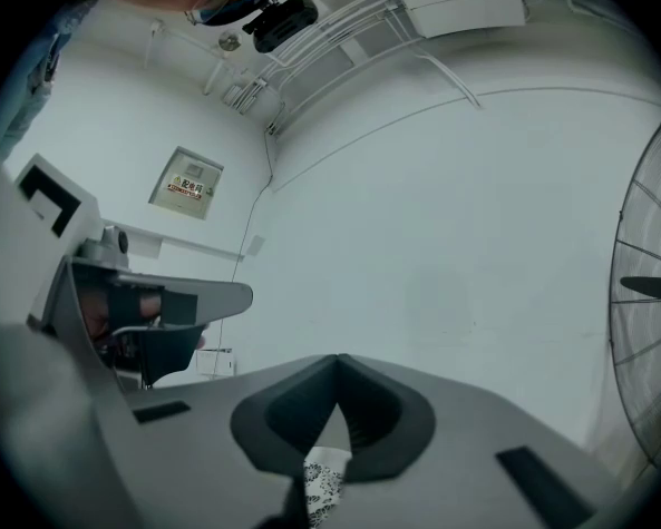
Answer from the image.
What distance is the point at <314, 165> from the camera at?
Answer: 121.3 cm.
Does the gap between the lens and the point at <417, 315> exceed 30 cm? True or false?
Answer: True.
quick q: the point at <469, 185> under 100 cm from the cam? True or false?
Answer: True.
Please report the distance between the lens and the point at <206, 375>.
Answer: 99.7 cm.
